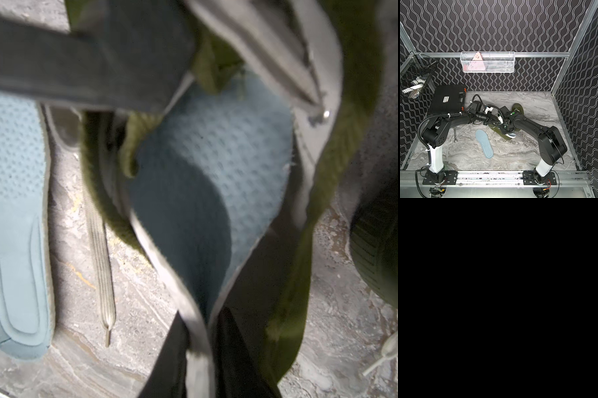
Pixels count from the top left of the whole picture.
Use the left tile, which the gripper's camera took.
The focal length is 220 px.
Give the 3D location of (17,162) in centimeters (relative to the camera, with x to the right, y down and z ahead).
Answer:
(-13.1, -2.5, 16.4)

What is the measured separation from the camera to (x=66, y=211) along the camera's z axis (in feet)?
0.57

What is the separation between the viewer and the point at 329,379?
181 mm

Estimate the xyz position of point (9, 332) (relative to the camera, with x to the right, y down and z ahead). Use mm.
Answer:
(-164, 108, 200)

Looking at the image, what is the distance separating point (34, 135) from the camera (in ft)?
0.51

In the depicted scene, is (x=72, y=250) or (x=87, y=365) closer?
(x=72, y=250)

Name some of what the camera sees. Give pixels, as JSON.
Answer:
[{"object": "insole", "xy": [207, 179]}]

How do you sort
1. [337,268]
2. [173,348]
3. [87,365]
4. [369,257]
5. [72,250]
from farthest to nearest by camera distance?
[87,365]
[72,250]
[337,268]
[369,257]
[173,348]

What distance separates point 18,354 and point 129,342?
0.316 feet

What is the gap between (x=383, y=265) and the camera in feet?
0.38

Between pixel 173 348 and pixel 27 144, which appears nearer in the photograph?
pixel 173 348

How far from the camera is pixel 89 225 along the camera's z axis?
0.568 ft

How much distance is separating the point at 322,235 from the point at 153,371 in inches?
5.32

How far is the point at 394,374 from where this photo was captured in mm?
173

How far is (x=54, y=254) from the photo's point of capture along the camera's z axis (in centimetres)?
18.3

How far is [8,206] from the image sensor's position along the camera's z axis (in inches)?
6.81

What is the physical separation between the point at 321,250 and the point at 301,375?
0.344 feet

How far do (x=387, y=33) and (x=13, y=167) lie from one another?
0.26m
